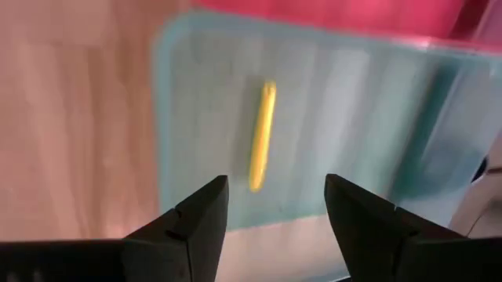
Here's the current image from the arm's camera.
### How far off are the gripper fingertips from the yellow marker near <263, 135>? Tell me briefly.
Close to 9.1 centimeters.

